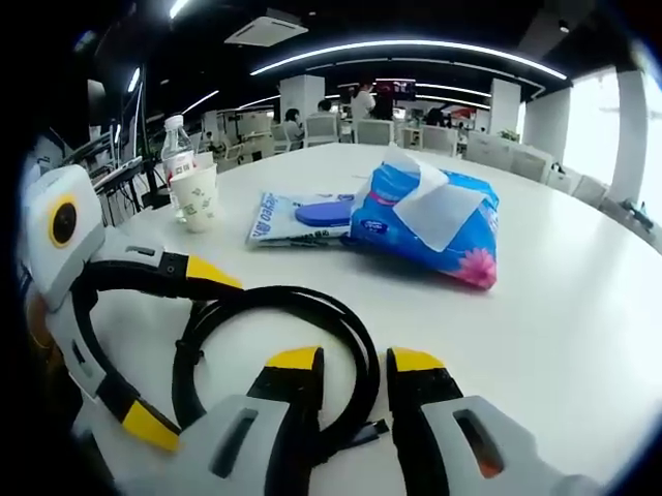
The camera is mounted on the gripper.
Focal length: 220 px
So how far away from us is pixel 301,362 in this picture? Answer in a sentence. It's roughly 91 mm from the lens.
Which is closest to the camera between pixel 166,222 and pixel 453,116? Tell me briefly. Pixel 166,222, I think.
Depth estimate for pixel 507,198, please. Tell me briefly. About 390 mm.
